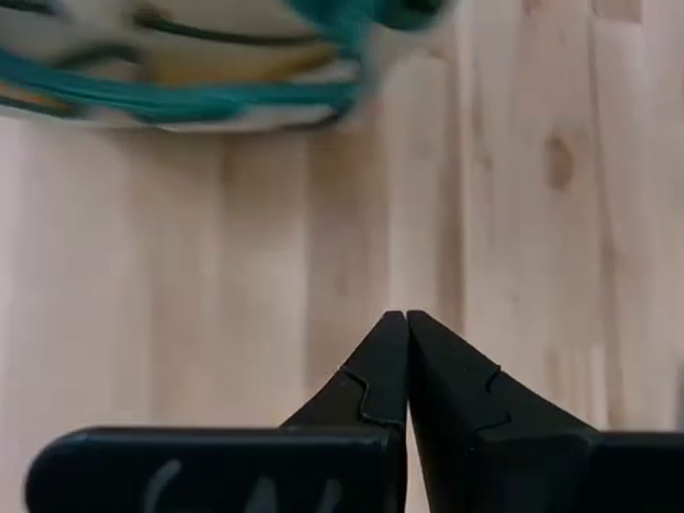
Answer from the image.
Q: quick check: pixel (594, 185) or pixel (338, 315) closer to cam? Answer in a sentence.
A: Of pixel (594, 185) and pixel (338, 315), the lower depth value goes to pixel (338, 315).
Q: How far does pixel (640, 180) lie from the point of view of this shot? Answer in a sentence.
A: The camera is separated from pixel (640, 180) by 28.4 cm.
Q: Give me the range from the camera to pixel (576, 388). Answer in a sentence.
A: The z-distance from the camera to pixel (576, 388) is 25.9 cm.
